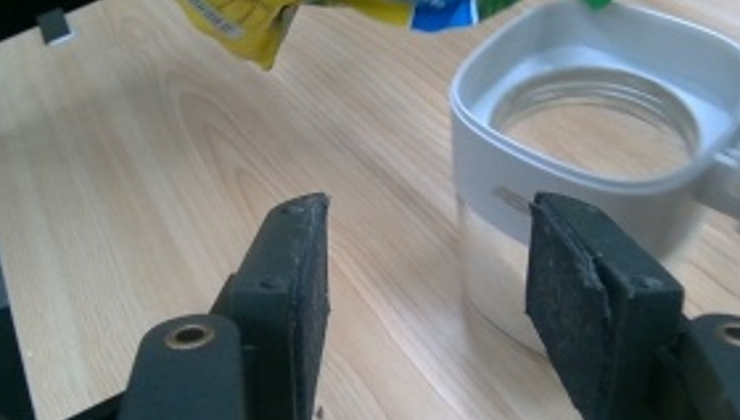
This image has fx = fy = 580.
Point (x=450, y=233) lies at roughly 262 millimetres from the camera.
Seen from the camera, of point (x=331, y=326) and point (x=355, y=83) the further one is point (x=355, y=83).
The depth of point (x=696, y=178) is 135 millimetres.
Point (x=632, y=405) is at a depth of 72 millimetres.
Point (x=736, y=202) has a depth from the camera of 111 millimetres.
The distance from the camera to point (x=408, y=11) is 215 millimetres.
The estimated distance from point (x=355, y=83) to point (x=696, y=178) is 238 millimetres.
